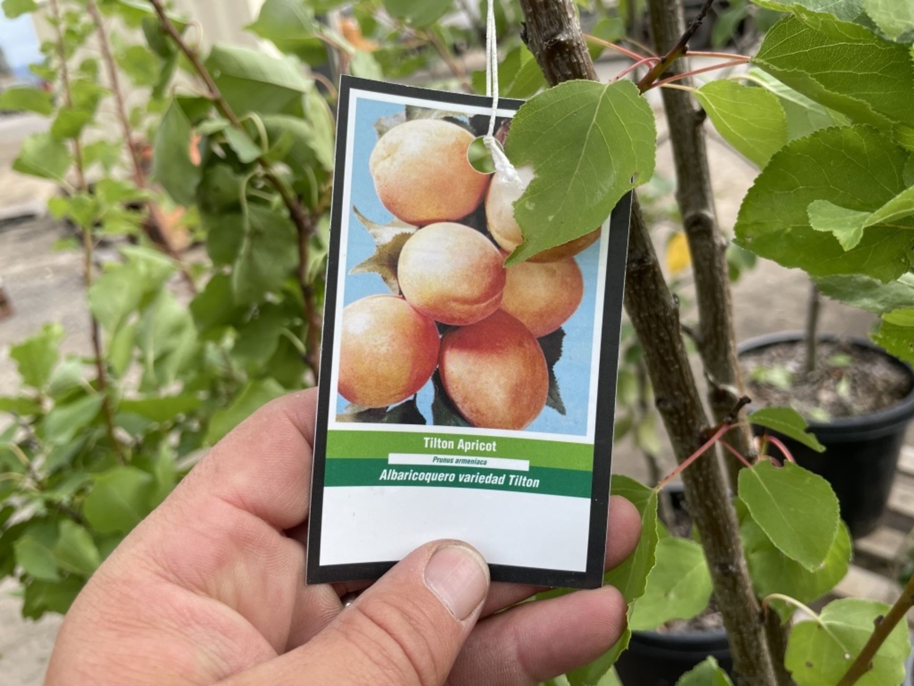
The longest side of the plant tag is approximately 12.4 centimetres.
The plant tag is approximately 7.5 centimetres in width.
